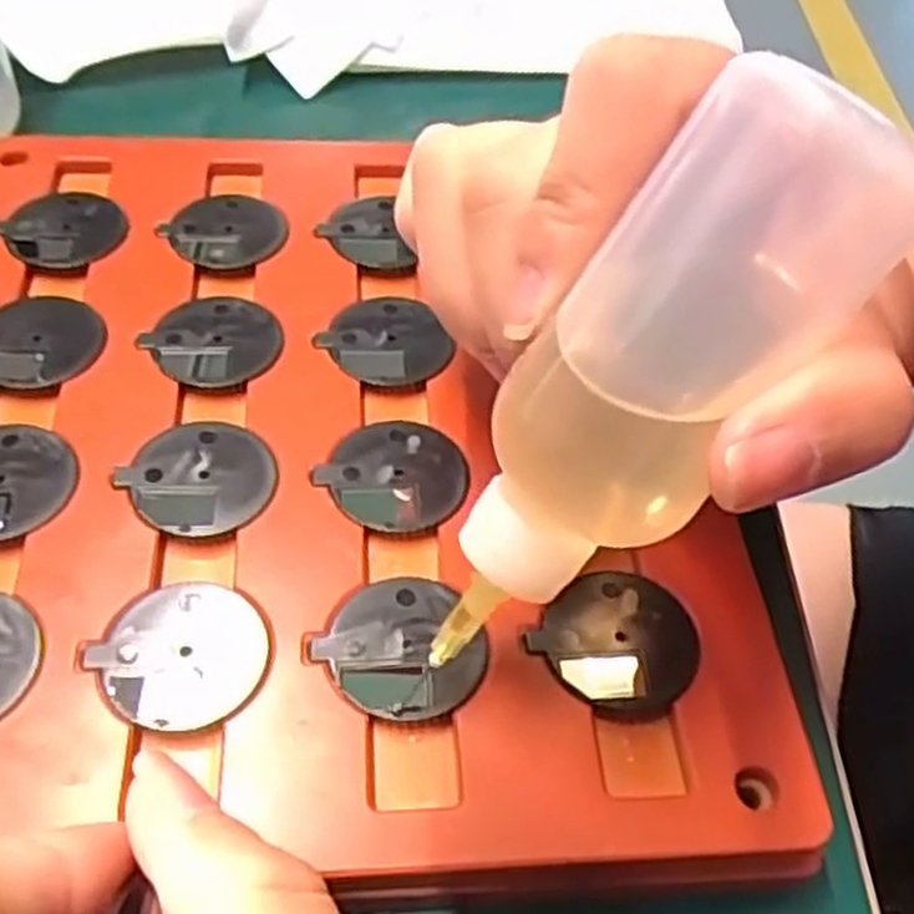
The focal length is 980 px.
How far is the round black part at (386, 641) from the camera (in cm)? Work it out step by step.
Endpoints: (304, 649), (489, 649)
Real size ≈ 3.3 cm
Size in pixels = 489 - 304 = 185 px
Distance from the camera = focal length * real size / size in pixels = 980 * 3.3 / 185 = 17.5 cm
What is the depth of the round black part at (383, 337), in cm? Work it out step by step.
Endpoints: (313, 344), (455, 345)
Real size ≈ 3.3 cm
Size in pixels = sqrt((455 - 313)^2 + (345 - 344)^2) = 142 px
Distance from the camera = focal length * real size / size in pixels = 980 * 3.3 / 142 = 22.8 cm
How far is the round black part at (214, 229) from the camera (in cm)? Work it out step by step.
Endpoints: (157, 233), (288, 233)
Real size ≈ 3.3 cm
Size in pixels = 288 - 157 = 131 px
Distance from the camera = focal length * real size / size in pixels = 980 * 3.3 / 131 = 24.7 cm
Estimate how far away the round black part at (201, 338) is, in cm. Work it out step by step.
Endpoints: (137, 343), (284, 343)
Real size ≈ 3.4 cm
Size in pixels = 284 - 137 = 147 px
Distance from the camera = focal length * real size / size in pixels = 980 * 3.4 / 147 = 22.7 cm
